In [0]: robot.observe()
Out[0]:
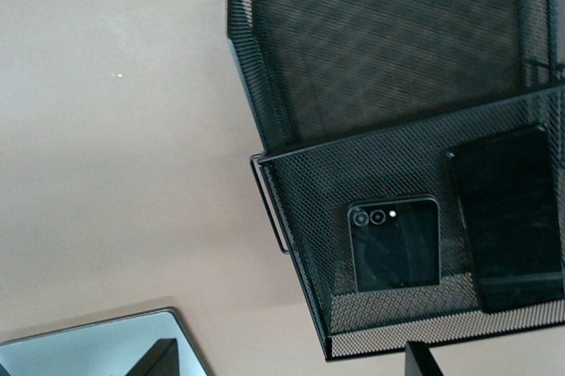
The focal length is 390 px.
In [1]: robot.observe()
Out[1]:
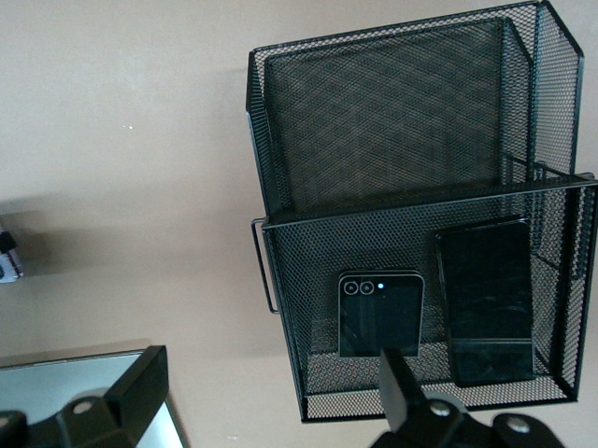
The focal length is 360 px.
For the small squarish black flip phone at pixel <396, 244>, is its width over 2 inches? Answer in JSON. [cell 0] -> {"value": true}
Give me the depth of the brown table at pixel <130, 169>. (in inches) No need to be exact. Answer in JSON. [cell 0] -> {"value_in": 18}
